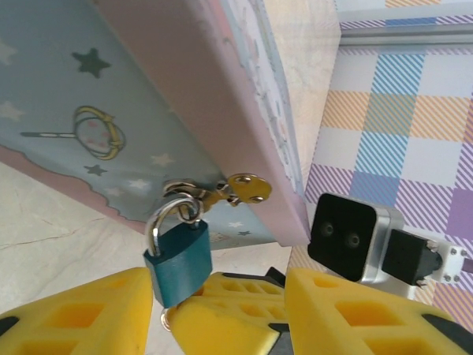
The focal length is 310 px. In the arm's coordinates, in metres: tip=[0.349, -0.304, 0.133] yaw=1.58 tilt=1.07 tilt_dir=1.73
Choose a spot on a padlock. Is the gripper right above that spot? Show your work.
Padlock: at (177, 256)
Where the gripper would land: (163, 263)
Gap right in the image ≈ 0.005 m
Gap up in the image ≈ 0.001 m
Image right, in the arm's axes = (cos(yaw), sin(yaw)) = (cos(1.58), sin(1.58)) = (-0.009, 1.000)
Image up, in the arm's axes = (-sin(yaw), cos(yaw)) = (-1.000, -0.009)
Move = gap right × image right + gap up × image up = 0.005 × (-0.009, 1.000) + 0.001 × (-1.000, -0.009) = (-0.001, 0.005) m
New position = tip + move = (0.349, -0.304) + (-0.001, 0.005) = (0.348, -0.299) m
Distance to move = √((-0.001)² + 0.005²) = 0.005 m
Lined up (within 0.02 m)? 0.005 < 0.02, so yes
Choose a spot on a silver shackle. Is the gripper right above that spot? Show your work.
Silver shackle: at (181, 199)
Where the gripper would land: (163, 263)
Gap right in the image ≈ 0.014 m
Gap up in the image ≈ 0.018 m
Image right, in the arm's axes = (cos(yaw), sin(yaw)) = (cos(1.58), sin(1.58)) = (-0.009, 1.000)
Image up, in the arm's axes = (-sin(yaw), cos(yaw)) = (-1.000, -0.009)
Move = gap right × image right + gap up × image up = 0.014 × (-0.009, 1.000) + 0.018 × (-1.000, -0.009) = (-0.018, 0.014) m
New position = tip + move = (0.349, -0.304) + (-0.018, 0.014) = (0.331, -0.290) m
Distance to move = √((-0.018)² + 0.014²) = 0.023 m
Lined up (within 0.02 m)? 0.023 ≥ 0.02, so no
